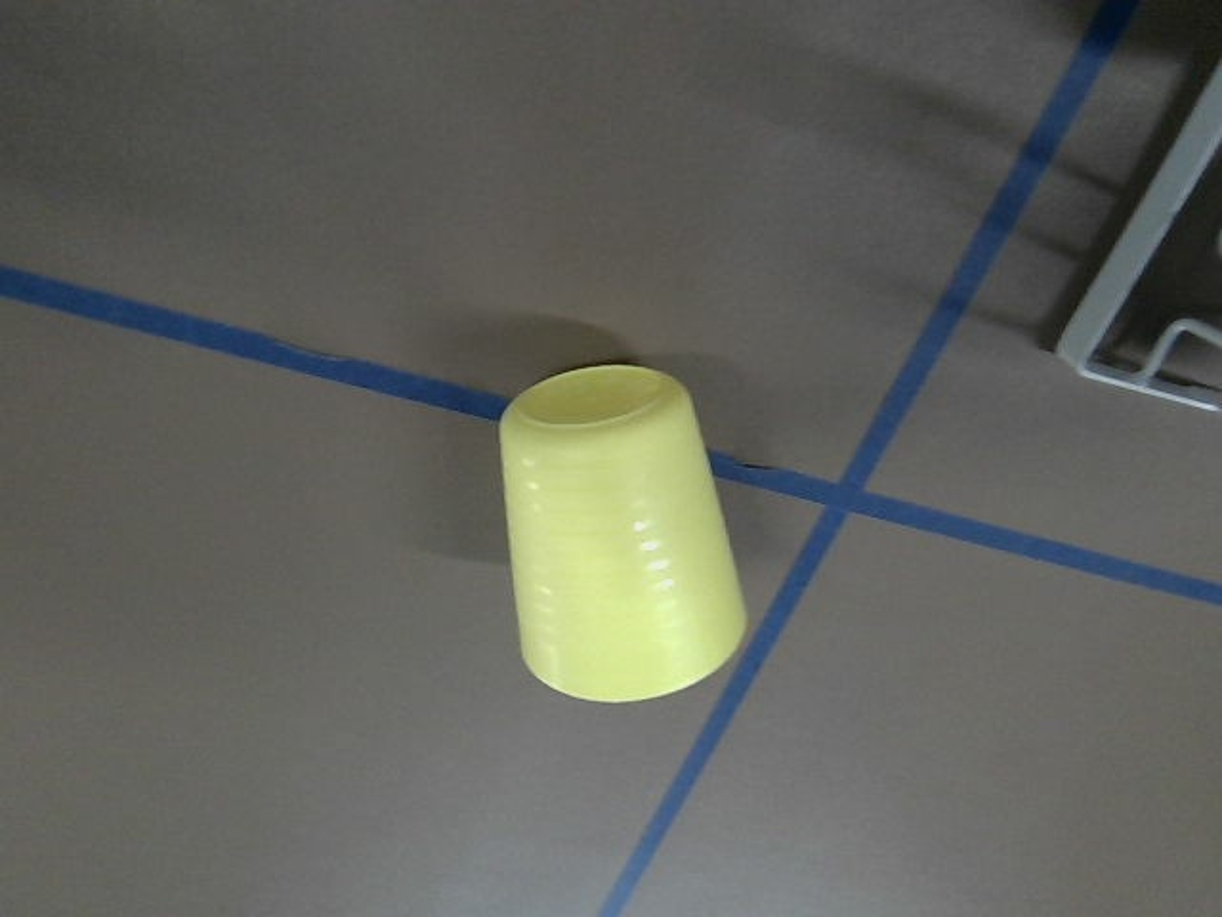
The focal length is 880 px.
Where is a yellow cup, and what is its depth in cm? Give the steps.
Position in the image: (625, 581)
Opposite edges: (599, 368), (642, 698)
Size in the image = sqrt((642 - 599)**2 + (698 - 368)**2) = 333 px
True size ~ 10.0 cm
Depth = focal length * true size / size in the image = 880 * 10.0 / 333 = 26.4 cm
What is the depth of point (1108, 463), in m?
0.325
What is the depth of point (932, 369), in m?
0.298
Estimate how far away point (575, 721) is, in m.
0.375
